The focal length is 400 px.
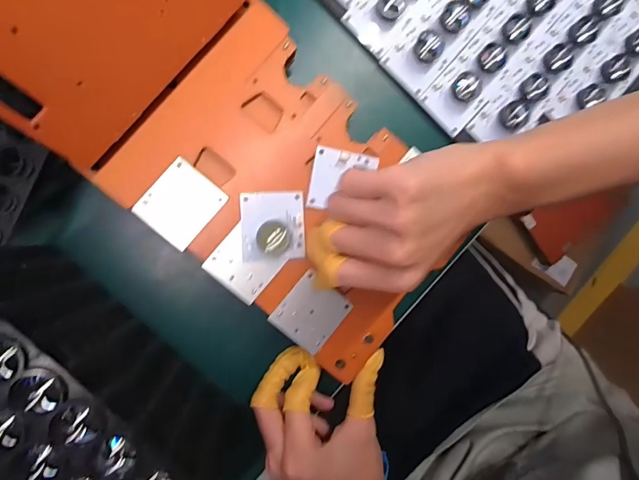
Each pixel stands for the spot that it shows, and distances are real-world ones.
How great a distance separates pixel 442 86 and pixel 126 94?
0.784 ft

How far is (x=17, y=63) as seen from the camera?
210mm

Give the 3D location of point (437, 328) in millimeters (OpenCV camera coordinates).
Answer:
(172, 128, 577)

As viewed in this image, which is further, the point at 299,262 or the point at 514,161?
the point at 299,262

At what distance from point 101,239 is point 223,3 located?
0.632ft

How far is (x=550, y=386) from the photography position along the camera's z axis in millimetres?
500

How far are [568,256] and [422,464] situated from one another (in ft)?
2.204

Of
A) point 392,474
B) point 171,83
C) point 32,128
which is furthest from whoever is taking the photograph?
point 392,474

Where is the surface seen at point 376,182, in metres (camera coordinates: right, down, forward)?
(0.031, -0.032, 0.221)

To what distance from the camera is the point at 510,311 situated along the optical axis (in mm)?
538

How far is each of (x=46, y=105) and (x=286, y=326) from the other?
0.200 m

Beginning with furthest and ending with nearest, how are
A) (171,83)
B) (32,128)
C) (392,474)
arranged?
(392,474) → (171,83) → (32,128)

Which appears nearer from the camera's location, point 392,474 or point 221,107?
point 221,107

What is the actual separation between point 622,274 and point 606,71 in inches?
41.89

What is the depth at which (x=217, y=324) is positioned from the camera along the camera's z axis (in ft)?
1.087

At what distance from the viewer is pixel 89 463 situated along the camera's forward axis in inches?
7.73

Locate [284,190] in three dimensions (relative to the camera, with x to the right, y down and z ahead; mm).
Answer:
(-25, -36, 288)

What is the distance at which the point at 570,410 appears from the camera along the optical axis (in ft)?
1.511

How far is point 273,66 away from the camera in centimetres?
28.7

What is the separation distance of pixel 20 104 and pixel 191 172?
98 millimetres

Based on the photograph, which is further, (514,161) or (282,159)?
(282,159)

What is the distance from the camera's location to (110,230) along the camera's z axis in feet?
1.030

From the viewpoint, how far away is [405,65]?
326 mm
